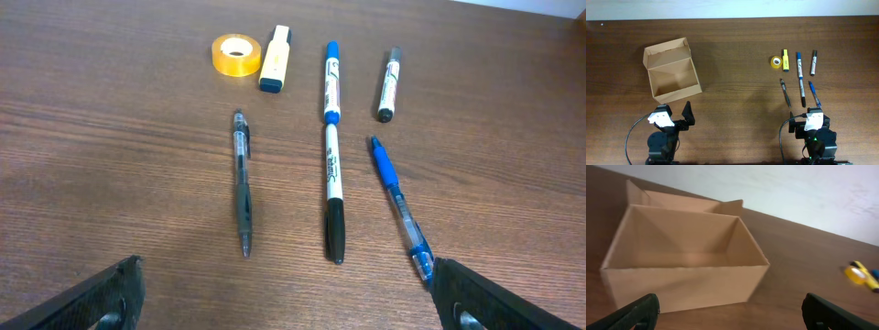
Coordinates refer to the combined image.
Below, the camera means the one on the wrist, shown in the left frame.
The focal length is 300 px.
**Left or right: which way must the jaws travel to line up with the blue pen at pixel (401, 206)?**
Right for the blue pen at pixel (401, 206).

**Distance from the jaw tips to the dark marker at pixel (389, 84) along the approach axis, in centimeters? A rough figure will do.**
26 centimeters in the pointing direction.

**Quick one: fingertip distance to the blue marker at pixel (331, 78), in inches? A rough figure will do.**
That's about 10 inches.

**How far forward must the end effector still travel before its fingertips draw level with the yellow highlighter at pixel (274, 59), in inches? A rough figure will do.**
11 inches in the pointing direction.

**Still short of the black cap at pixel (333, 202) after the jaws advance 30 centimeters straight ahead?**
no

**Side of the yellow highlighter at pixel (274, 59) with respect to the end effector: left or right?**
Left, judging by the image.

